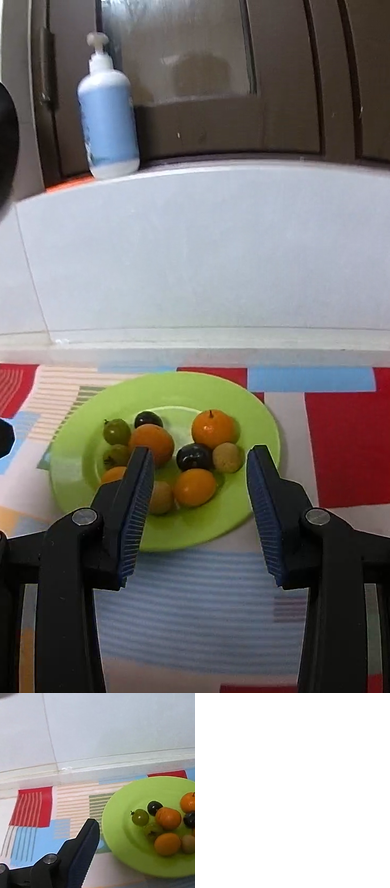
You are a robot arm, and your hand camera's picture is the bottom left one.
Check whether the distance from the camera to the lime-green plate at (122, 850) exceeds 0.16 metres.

Yes

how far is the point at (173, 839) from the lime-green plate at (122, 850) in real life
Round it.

0.07 metres

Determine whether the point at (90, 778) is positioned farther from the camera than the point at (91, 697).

Yes

